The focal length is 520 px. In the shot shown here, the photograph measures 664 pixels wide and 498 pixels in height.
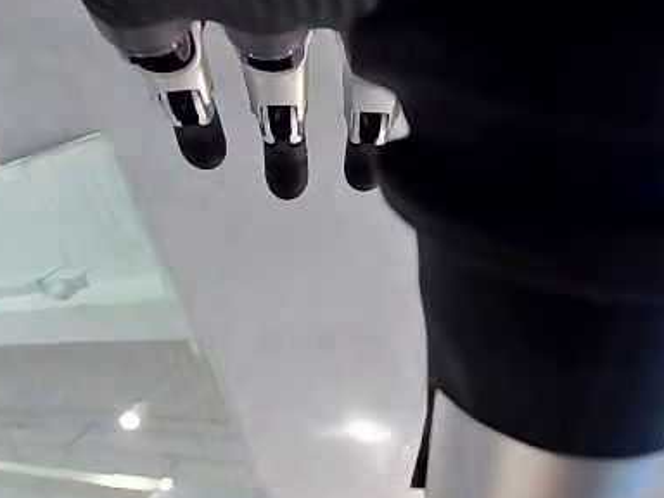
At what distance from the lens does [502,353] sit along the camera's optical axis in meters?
0.069

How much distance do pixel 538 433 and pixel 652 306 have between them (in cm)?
2.7

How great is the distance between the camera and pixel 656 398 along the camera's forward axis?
0.207 ft

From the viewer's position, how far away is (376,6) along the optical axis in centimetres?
7.3

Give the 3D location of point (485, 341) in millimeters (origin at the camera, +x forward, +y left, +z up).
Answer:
(69, -21, -13)

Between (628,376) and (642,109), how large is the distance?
0.110ft

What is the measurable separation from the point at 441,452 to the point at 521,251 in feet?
0.200

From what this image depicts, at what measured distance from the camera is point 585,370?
0.063 meters

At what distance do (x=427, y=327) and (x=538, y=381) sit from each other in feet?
0.059

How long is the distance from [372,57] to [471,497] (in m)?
0.088

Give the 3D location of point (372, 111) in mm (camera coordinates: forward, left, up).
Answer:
(175, -14, 46)

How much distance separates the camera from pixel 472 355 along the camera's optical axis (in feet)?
0.235

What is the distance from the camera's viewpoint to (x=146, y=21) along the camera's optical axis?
4.36 inches

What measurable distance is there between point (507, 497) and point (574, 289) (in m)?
0.060

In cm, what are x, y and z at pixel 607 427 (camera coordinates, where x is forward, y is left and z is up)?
(6.6, -3.6, -2.3)

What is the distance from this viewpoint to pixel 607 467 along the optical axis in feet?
0.234

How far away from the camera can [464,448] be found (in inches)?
3.72

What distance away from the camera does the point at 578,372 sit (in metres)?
0.064
